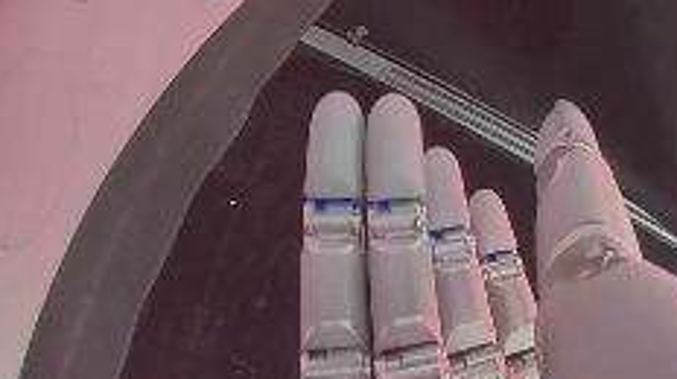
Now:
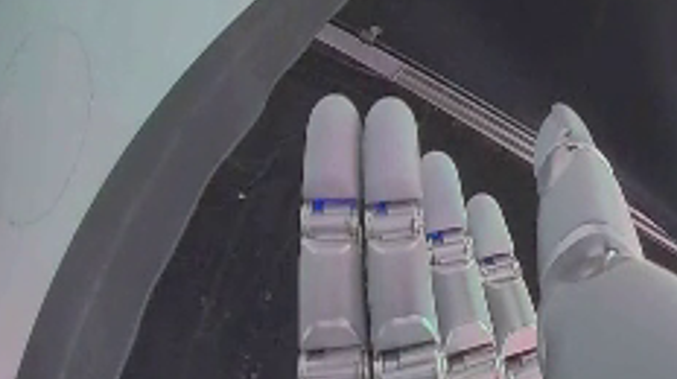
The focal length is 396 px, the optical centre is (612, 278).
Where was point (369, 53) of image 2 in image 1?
[355, 54]
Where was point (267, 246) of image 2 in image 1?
[259, 252]
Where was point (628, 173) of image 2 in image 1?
[622, 166]
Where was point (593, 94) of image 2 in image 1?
[586, 90]
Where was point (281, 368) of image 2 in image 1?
[277, 374]
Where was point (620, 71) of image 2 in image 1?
[608, 62]
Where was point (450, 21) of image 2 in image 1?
[437, 19]
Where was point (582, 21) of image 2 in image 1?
[569, 14]
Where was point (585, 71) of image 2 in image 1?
[573, 63]
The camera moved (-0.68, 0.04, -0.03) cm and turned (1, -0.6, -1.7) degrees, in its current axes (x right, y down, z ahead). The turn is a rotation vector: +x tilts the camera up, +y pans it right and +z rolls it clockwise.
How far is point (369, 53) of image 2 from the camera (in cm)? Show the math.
Same point in image 1: (355, 54)
Lens distortion: too large to triangulate
Depth: about 80.6 cm
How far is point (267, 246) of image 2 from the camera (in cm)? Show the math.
Same point in image 1: (259, 252)
Lens distortion: too large to triangulate
Depth: about 59.7 cm
